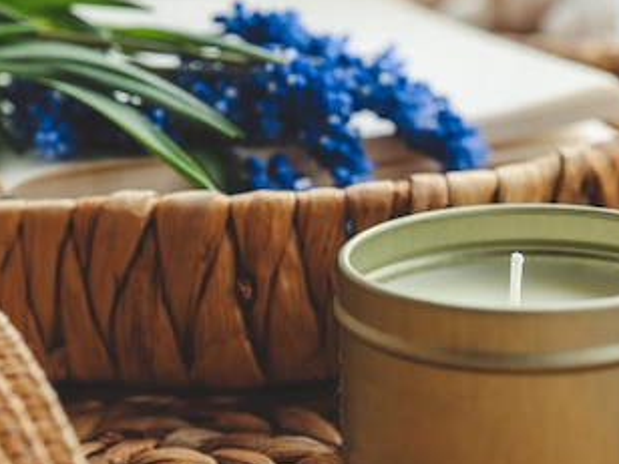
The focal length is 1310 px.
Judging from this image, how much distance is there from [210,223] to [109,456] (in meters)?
0.09

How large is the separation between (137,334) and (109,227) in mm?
46

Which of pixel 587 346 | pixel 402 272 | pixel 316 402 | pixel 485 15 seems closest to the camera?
pixel 587 346

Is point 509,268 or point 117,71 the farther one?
point 117,71

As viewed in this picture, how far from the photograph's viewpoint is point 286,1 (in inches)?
37.8

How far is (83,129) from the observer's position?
554mm

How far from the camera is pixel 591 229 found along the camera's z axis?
43 cm

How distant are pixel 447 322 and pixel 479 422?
3 cm

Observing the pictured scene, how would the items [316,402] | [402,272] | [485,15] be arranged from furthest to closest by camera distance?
[485,15]
[316,402]
[402,272]

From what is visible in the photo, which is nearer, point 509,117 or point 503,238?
point 503,238

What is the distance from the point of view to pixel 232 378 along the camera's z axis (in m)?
0.51

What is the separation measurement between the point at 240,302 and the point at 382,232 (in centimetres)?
10

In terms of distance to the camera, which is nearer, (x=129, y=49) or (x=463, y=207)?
(x=463, y=207)

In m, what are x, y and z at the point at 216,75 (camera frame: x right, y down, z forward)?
(-0.04, -0.07, 0.56)

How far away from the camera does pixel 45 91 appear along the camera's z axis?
56 cm

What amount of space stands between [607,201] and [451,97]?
0.10 metres

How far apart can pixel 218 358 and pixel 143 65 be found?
5.4 inches

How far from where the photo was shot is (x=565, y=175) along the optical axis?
0.52 meters

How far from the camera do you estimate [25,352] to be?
37cm

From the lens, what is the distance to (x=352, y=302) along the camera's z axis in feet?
1.26

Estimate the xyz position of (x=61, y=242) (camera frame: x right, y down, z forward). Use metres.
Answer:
(-0.09, 0.00, 0.49)

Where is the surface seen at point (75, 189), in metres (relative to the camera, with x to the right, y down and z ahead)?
(-0.09, -0.02, 0.54)

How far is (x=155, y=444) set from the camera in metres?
0.48
